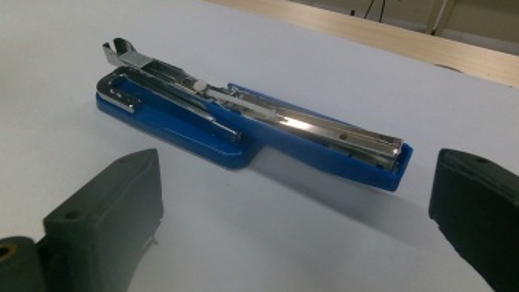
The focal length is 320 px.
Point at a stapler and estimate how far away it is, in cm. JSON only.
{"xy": [250, 117], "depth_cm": 17.6}
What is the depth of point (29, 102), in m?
0.239
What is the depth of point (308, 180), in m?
0.184
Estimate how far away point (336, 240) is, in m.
0.158
